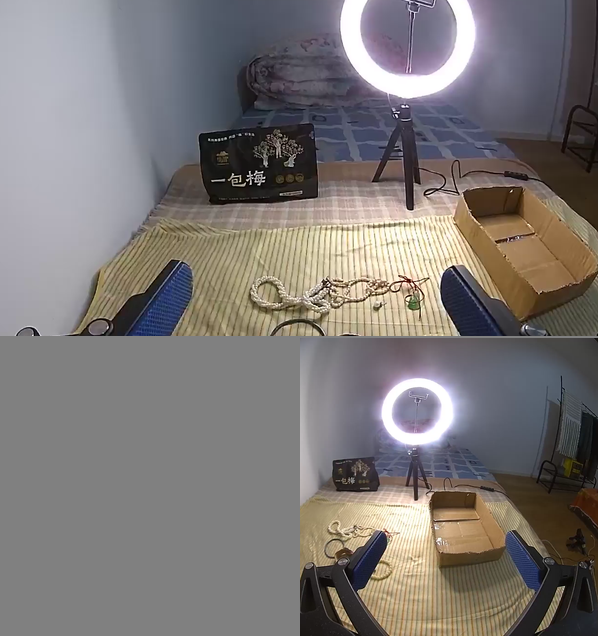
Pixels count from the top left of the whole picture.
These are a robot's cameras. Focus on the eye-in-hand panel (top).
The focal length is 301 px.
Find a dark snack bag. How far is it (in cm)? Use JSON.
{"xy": [259, 170], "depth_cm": 59.8}
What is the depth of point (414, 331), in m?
0.328
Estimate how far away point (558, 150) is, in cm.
165.1
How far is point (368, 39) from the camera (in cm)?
48.1
